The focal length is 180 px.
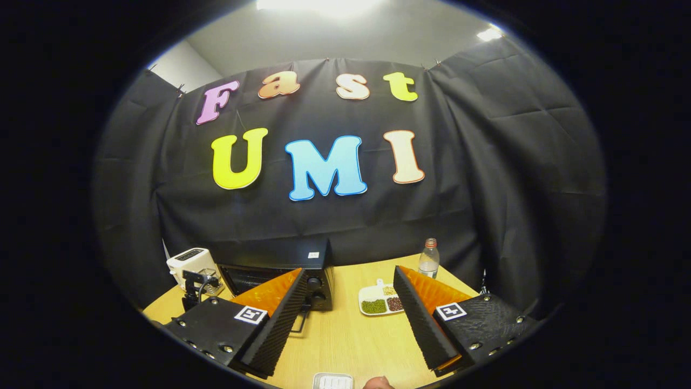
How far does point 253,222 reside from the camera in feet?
2.254

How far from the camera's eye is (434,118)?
0.761 meters

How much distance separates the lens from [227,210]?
671 mm

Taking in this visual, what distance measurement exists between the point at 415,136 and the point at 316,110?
19.64 inches

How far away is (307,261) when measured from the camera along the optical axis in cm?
40.8

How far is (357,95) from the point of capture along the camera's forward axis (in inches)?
28.88

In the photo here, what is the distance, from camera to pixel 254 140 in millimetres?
680

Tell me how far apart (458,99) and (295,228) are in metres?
1.167

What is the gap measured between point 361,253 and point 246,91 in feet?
3.724

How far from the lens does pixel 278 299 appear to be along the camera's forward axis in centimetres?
8.8

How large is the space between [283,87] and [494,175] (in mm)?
1167

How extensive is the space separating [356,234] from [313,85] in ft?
2.847

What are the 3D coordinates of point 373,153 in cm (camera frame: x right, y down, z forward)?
(11.6, -22.4, 73.1)

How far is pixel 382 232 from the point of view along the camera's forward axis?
28.71 inches

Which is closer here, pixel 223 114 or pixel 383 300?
pixel 383 300

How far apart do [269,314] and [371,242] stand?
2.256 feet

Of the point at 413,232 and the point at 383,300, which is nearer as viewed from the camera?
the point at 383,300

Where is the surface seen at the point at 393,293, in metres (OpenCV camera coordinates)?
(0.143, 0.330, 0.445)

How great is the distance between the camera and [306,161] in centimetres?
70.6

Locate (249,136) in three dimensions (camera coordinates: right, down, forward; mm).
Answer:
(-464, -331, 676)
